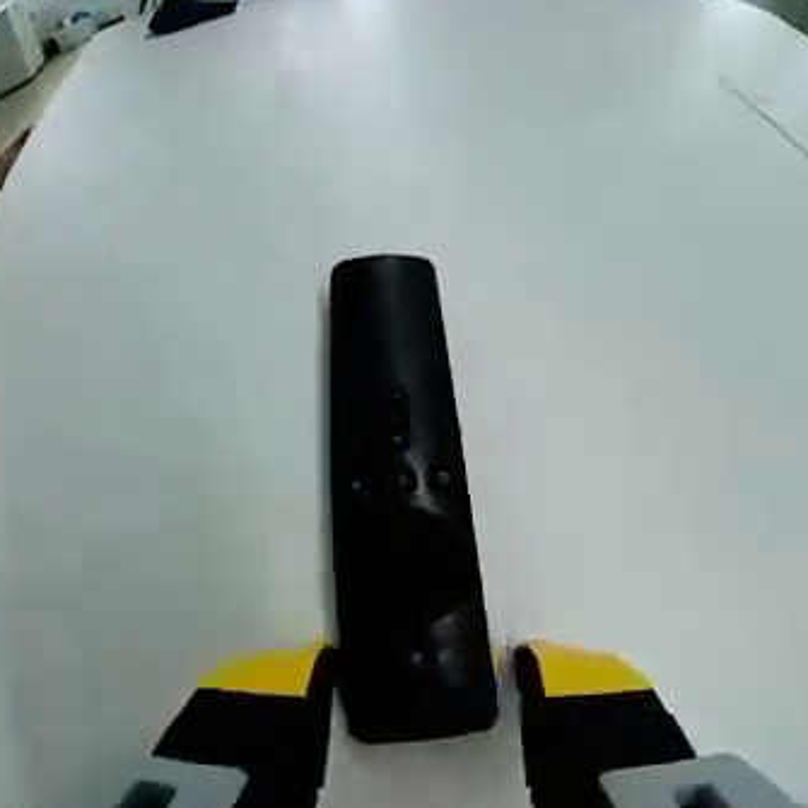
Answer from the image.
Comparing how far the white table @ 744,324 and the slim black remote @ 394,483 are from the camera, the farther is the white table.
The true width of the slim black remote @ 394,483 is 4cm.
